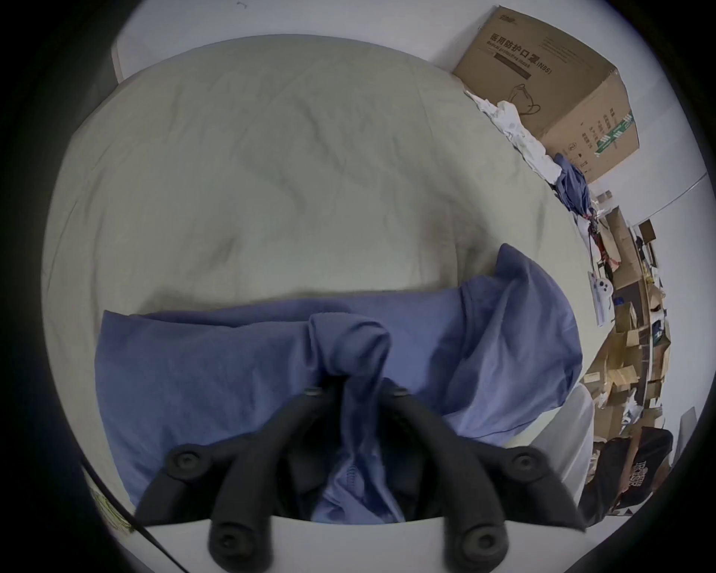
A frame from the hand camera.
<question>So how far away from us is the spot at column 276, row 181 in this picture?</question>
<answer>0.150 meters</answer>
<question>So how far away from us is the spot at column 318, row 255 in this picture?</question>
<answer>0.143 meters</answer>
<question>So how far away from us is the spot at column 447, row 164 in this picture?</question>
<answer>0.220 meters</answer>
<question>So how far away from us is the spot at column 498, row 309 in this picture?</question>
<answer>0.133 meters</answer>
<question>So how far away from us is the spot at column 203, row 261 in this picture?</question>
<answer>0.119 meters</answer>
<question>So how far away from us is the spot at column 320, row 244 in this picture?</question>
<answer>0.146 meters</answer>
